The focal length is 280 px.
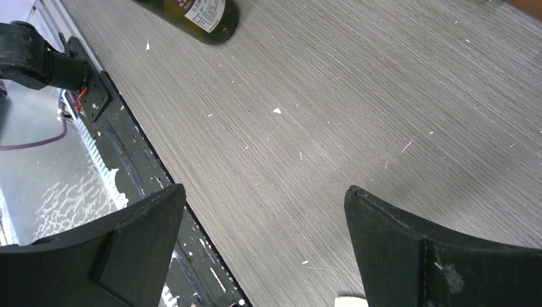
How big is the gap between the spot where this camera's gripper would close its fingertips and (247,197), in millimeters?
218

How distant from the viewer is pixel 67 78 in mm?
499

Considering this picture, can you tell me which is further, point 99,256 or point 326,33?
point 326,33

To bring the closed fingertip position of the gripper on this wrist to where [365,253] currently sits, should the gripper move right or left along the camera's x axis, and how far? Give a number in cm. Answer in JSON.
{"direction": "right", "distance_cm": 4.5}

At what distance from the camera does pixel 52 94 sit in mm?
612

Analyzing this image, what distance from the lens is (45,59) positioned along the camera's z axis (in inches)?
17.84

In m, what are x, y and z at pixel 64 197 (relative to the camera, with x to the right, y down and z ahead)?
(-0.416, 0.084, 0.561)

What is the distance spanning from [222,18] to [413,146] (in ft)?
0.902

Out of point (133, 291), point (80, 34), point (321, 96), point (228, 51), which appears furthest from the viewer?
point (80, 34)

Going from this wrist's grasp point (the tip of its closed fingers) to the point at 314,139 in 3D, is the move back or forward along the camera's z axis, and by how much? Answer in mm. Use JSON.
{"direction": "forward", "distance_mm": 175}

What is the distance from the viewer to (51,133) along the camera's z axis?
606 mm

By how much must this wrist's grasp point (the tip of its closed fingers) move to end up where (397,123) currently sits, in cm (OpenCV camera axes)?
(13.7, -5.2, 13.4)

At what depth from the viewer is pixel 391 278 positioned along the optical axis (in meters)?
0.093

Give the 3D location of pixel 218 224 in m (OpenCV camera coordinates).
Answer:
(-0.068, 0.093, 0.382)

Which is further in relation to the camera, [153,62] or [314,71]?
[153,62]

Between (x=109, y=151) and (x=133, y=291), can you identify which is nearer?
(x=133, y=291)

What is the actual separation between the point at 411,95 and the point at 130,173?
435 mm

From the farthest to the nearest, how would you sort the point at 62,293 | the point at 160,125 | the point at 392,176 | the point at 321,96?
the point at 160,125, the point at 321,96, the point at 392,176, the point at 62,293

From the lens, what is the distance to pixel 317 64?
32.7cm

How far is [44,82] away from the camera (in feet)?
1.504

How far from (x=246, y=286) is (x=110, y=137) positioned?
14.10 inches

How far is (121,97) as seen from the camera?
501 millimetres

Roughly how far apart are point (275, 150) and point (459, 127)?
19.5 cm

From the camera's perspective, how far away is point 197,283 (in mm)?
393

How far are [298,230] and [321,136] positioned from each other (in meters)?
0.114

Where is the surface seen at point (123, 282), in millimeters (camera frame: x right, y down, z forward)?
(-46, 40, 88)

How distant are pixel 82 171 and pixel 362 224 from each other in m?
0.578
